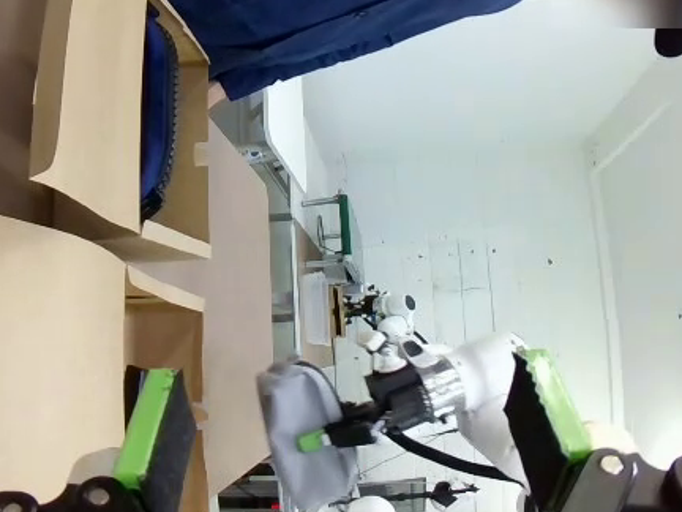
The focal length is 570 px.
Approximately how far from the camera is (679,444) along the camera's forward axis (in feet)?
9.861

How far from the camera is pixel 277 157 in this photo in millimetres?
1689

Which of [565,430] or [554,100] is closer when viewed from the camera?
[565,430]

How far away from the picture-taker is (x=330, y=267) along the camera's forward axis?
8.077ft

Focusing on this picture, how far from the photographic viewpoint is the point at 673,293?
316.0 centimetres

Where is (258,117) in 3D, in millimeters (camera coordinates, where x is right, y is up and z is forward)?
(-223, 371, 1500)

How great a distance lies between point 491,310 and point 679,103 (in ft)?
6.272

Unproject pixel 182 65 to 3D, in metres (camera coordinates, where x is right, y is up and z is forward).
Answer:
(-0.188, 0.225, 0.637)

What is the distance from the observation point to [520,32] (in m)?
2.895

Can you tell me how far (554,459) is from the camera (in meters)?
0.104

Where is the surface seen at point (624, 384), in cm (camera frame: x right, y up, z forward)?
(205.5, -94.9, 374.8)

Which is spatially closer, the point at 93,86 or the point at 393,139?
the point at 93,86

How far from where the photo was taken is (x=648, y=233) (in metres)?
3.443

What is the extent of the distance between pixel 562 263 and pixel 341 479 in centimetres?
364.9

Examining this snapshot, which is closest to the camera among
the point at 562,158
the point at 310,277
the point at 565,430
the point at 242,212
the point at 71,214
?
the point at 565,430

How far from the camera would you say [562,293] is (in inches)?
156.34

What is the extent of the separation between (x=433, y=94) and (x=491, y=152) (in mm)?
901

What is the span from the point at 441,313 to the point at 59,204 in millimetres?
3702

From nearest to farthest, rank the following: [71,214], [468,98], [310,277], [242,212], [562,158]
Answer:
[71,214] → [242,212] → [310,277] → [468,98] → [562,158]

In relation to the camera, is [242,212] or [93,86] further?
[242,212]

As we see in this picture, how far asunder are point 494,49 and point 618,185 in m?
1.536

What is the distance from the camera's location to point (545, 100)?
3552 mm

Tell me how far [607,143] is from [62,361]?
431.0 cm
